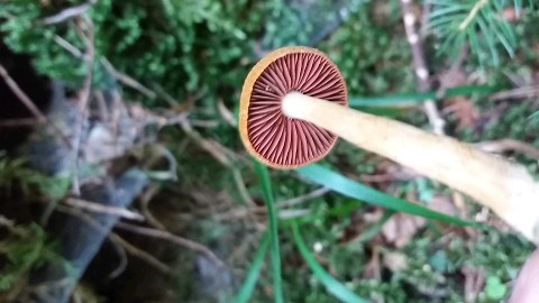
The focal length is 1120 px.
Query: What's the depth to the spot at pixel (230,148)?
Result: 42 centimeters
Query: From where this photo was taken, how far away is the spot at pixel (62,163)?
Result: 40 centimeters
Query: the depth at the green grass blade at (373,195)?
Result: 38 centimeters
Query: Find the distance between the fallen branch at (173,240) and the green grass blade at (373,195).
Result: 8 centimeters
Query: How far is the spot at pixel (25,249) away from the spot at pixel (230,148)?
Result: 9 centimeters
Query: The fallen branch at (173,240) is how far from the camera?
Result: 41 centimeters
Query: From this vantage point, how far off is the spot at pixel (25,249)?
Result: 38 centimeters
Query: Tell me how far into the scene the spot at pixel (34,65) sits, measured from the camera.
Result: 40 centimeters
